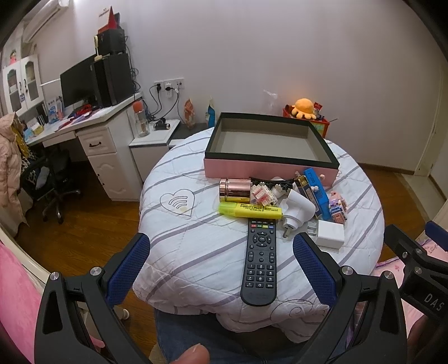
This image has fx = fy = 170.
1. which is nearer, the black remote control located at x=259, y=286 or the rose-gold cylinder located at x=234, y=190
It looks like the black remote control is nearer.
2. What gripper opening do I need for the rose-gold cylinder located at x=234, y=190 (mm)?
Around 51 mm across.
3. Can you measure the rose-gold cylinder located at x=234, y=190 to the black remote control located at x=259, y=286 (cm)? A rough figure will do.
The distance is about 16 cm.
